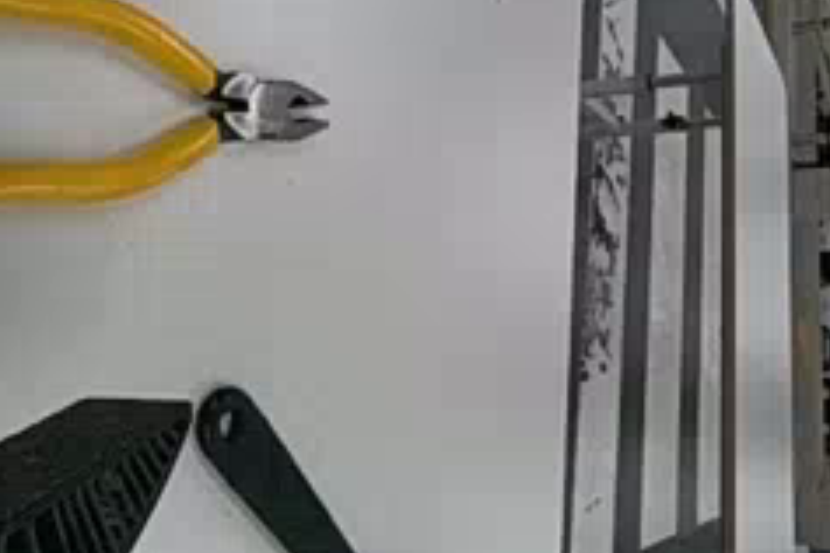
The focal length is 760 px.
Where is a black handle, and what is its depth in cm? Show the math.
Pixel: (239, 442)
Opposite edges: (260, 519), (307, 483)
Size in pixels = √((307 − 260)² + (519 − 483)²) = 59 px
Actual size ≈ 2.2 cm
Depth = focal length × actual size ÷ size in pixels = 760 × 2.2 ÷ 59 = 28.3 cm
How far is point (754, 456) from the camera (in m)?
1.180
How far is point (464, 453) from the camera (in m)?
0.423
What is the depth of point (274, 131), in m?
0.296
